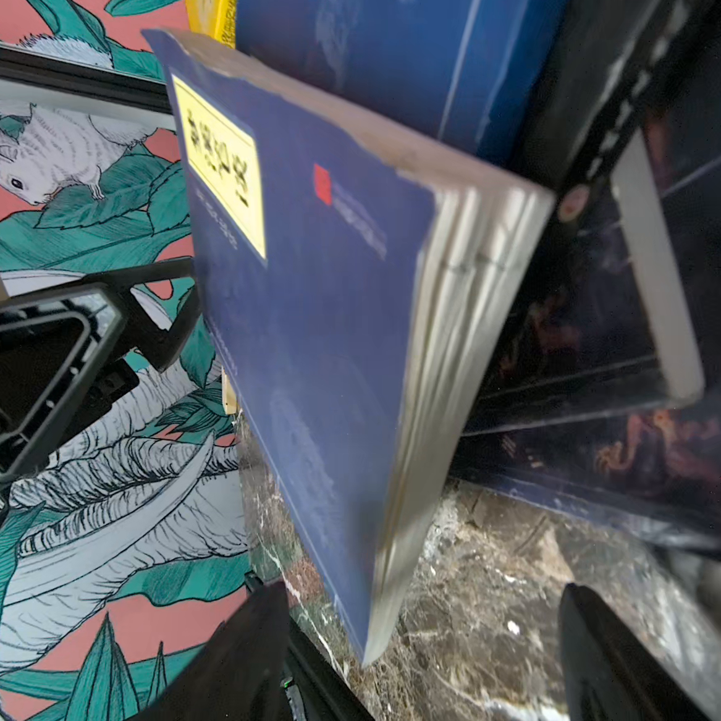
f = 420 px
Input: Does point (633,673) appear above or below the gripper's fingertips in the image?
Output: below
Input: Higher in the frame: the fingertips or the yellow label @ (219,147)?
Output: the yellow label @ (219,147)
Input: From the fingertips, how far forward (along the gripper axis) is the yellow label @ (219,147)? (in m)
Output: 0.078 m
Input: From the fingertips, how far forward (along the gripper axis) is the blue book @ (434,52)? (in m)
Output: 0.025 m
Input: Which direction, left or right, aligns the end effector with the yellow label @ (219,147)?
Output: left
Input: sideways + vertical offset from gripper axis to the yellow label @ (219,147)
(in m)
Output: left: 0.063 m, up: 0.085 m
